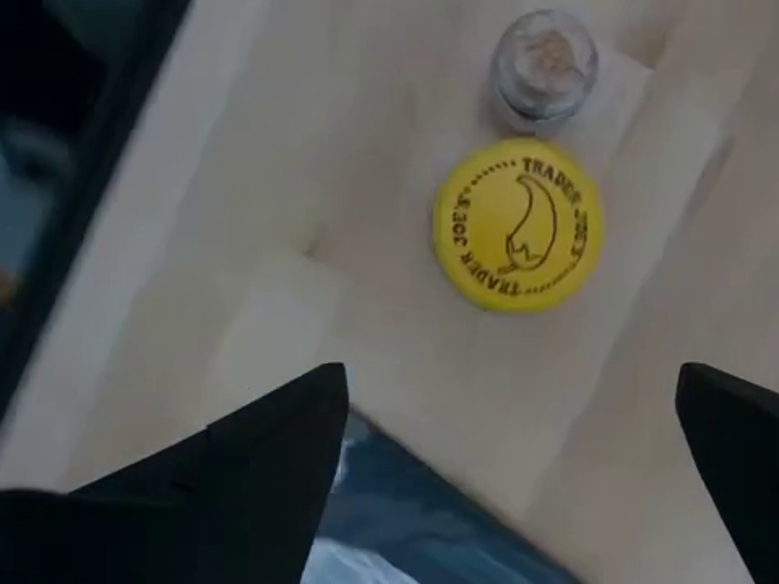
### Give the lateral move that would center the gripper on the yellow-lidded dark jar. I need it in mm. Count right as positive.
5

### Up or down relative to the camera picture to get the arm pointing at the yellow-lidded dark jar?
up

### How much farther forward along the tool axis is the yellow-lidded dark jar than the fingertips, in mm?
48

